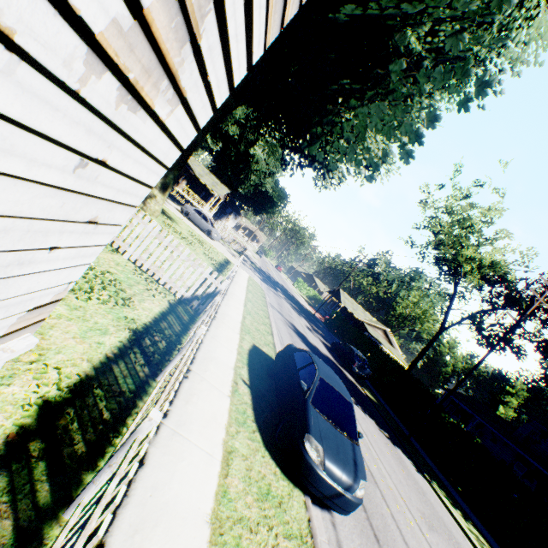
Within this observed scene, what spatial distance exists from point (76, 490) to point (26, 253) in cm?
264

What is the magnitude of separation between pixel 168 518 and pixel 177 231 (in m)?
16.8

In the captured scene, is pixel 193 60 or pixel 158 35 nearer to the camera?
pixel 158 35

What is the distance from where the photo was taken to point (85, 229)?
2.09m

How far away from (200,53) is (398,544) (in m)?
9.48

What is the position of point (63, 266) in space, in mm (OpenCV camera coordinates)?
(-1711, -59, 2230)

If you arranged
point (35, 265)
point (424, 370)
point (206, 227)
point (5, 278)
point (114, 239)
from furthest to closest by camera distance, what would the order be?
point (424, 370), point (206, 227), point (114, 239), point (35, 265), point (5, 278)

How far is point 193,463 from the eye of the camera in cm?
397

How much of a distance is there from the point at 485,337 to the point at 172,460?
92.8 feet

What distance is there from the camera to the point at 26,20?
0.89 metres

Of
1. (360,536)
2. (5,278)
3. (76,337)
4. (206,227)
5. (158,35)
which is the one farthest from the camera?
(206,227)

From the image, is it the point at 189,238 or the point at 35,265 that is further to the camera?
the point at 189,238

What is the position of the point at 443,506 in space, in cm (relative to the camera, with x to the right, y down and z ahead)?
(680, 931, 1097)

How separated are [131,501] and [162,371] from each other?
7.43 ft

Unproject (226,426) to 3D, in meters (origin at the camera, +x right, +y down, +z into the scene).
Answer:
(-0.90, 2.90, 5.19)

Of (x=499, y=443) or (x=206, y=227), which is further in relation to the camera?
(x=499, y=443)

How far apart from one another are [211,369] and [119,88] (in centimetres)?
614

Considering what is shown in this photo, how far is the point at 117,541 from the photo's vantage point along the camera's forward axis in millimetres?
2629

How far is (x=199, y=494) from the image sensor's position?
3.65 m

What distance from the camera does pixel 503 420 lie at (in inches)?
1428

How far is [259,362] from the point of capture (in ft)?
30.1

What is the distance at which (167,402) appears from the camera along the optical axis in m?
2.80

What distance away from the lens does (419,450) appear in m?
15.8
